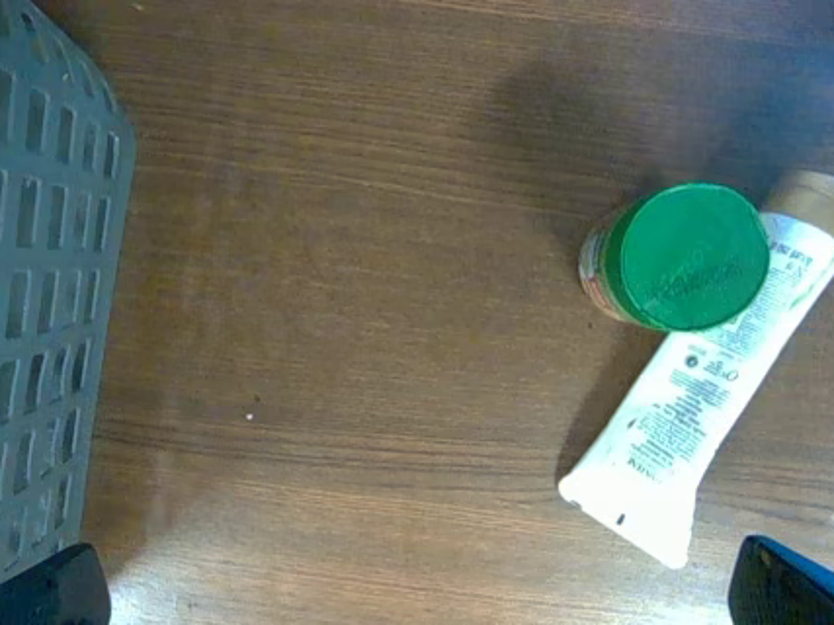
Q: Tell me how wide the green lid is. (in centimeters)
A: approx. 7.0 centimeters
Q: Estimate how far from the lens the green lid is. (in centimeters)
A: approx. 27.6 centimeters
